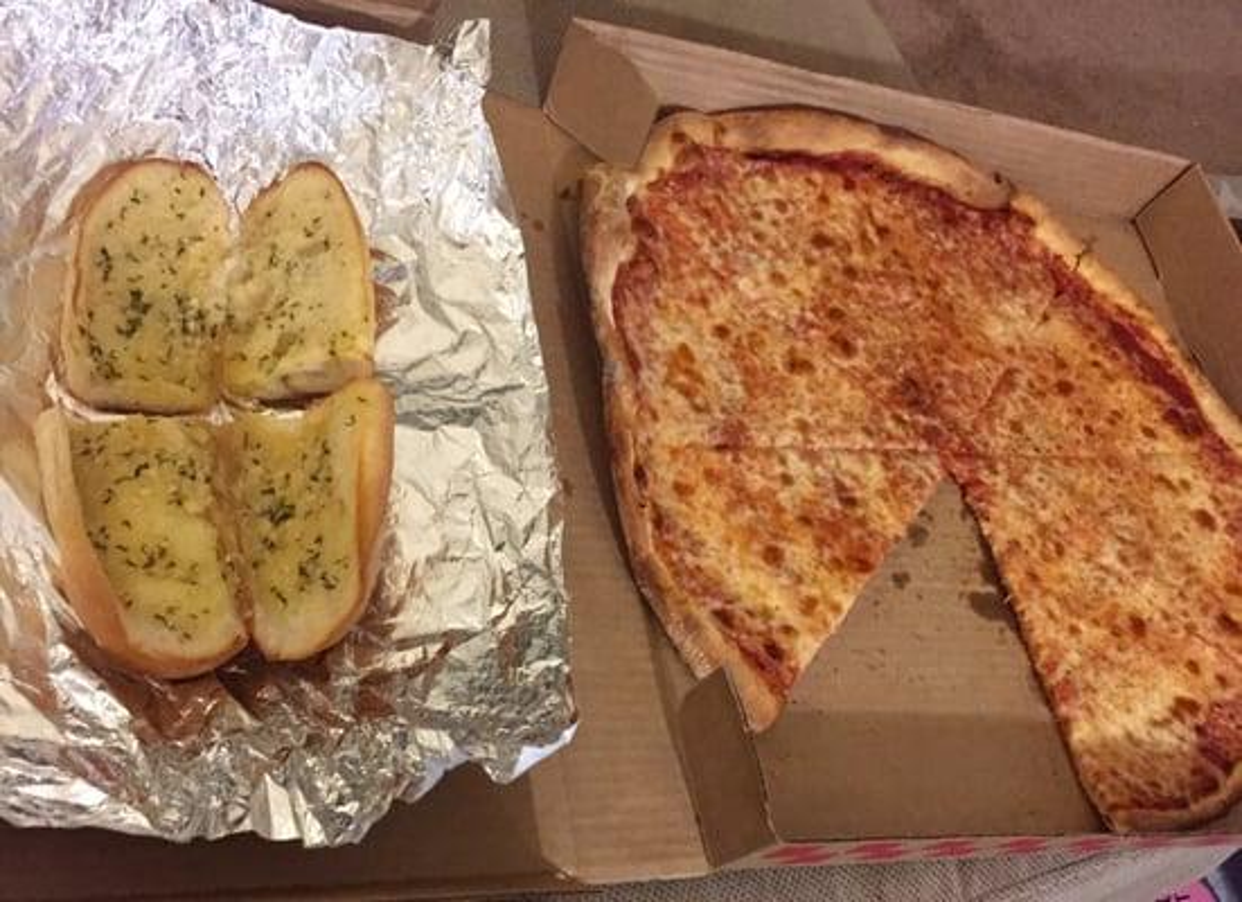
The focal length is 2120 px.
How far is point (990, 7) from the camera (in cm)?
160.3
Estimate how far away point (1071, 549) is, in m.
1.24
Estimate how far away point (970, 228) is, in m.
1.33
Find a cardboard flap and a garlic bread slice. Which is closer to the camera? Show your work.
Cardboard flap: at (925, 116), depth ≈ 130.4 cm
Garlic bread slice: at (312, 515), depth ≈ 94.4 cm
Depths: 94.4 < 130.4
Closer to the camera: garlic bread slice
